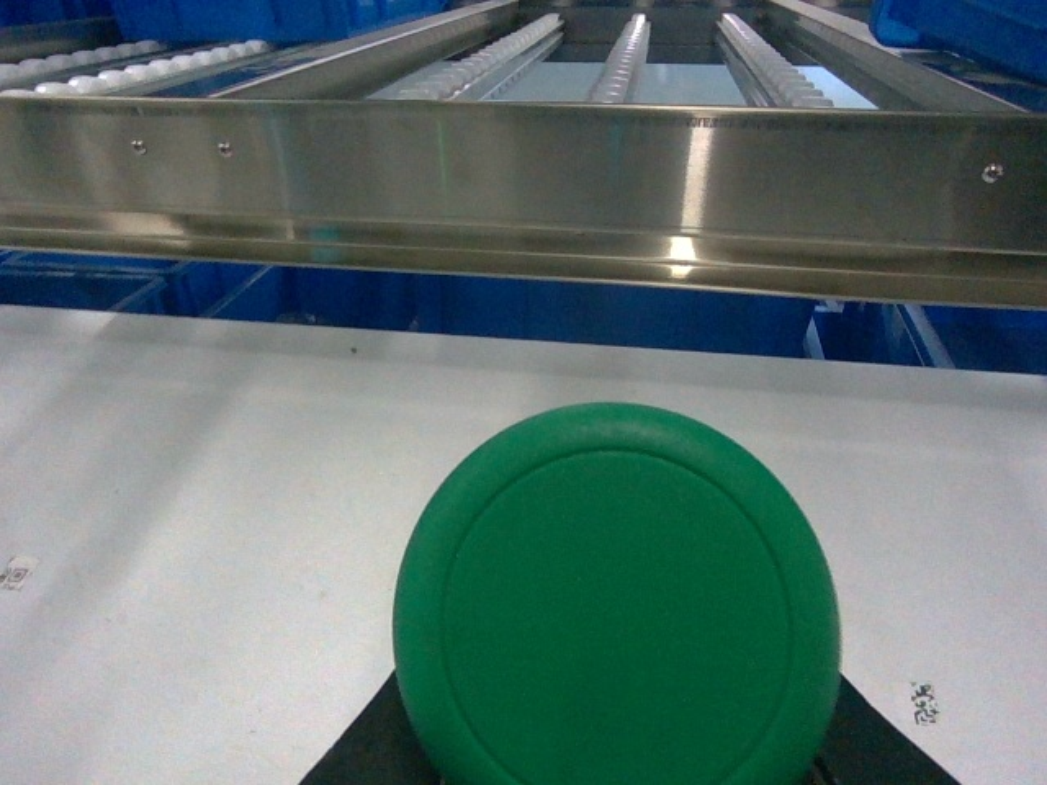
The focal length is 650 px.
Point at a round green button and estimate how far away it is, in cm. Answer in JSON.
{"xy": [615, 612], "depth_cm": 6.4}
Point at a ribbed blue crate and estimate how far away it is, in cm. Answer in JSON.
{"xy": [1002, 33], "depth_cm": 39.6}
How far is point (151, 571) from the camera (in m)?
0.353
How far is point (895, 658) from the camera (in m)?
0.302
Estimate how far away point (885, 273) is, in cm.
36.6
